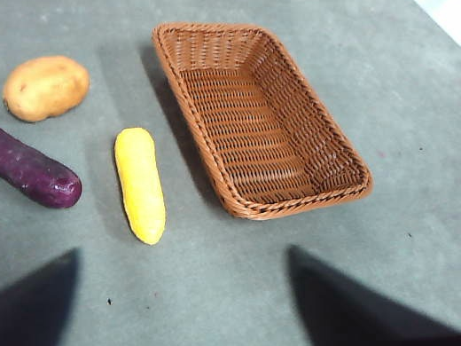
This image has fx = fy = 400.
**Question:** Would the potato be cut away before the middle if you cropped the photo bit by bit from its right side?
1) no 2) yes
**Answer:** 1) no

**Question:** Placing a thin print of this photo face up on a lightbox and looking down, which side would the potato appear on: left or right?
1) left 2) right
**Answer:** 1) left

